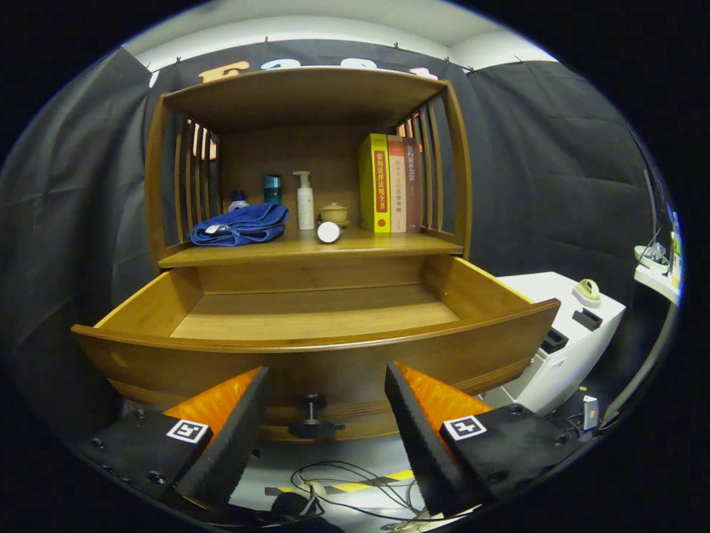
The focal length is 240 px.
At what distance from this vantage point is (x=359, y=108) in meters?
0.493

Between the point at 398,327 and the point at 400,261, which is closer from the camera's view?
the point at 398,327

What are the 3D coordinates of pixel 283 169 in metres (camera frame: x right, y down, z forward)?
(-0.198, -0.325, 0.626)

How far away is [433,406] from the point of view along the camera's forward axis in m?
0.093

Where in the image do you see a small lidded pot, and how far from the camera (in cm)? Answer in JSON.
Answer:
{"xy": [333, 214], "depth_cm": 62.0}

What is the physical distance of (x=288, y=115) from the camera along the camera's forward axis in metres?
0.503

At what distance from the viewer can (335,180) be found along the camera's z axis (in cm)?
66.5

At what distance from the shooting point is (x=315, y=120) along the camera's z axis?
22.25 inches

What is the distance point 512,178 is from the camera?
3.393 feet

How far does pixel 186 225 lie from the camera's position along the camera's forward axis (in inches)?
17.66

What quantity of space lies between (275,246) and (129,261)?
0.876m

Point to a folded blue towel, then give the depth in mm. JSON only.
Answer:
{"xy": [239, 223], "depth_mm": 435}

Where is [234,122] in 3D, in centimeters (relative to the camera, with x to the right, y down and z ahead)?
(-30.7, -45.4, 48.1)

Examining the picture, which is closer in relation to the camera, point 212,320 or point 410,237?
point 212,320

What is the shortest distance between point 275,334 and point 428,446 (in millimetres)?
321

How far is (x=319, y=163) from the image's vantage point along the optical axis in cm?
64.0

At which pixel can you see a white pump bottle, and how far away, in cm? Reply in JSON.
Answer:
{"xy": [305, 200], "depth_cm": 63.2}

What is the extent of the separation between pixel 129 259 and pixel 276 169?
806 mm

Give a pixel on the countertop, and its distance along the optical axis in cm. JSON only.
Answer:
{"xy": [368, 243], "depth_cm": 42.8}

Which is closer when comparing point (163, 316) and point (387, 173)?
point (163, 316)

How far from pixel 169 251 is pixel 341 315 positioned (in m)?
0.354

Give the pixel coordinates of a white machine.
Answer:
(570, 326)
